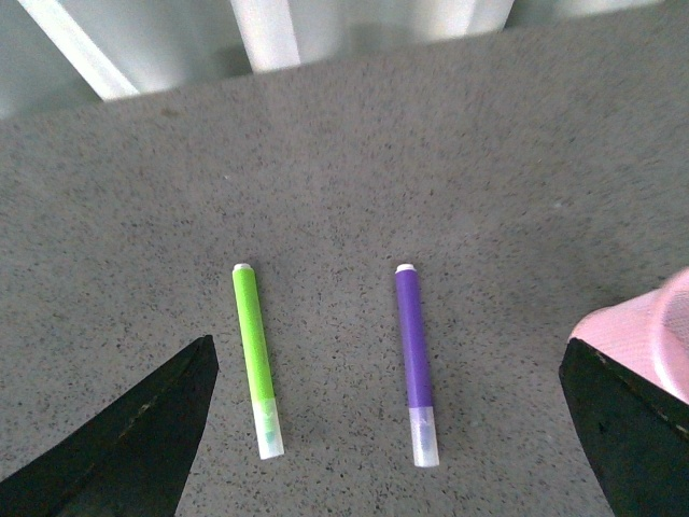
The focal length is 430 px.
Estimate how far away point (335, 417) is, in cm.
28.7
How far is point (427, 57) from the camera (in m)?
0.392
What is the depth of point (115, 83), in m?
0.371
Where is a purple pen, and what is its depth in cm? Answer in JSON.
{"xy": [424, 442], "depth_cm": 27.4}
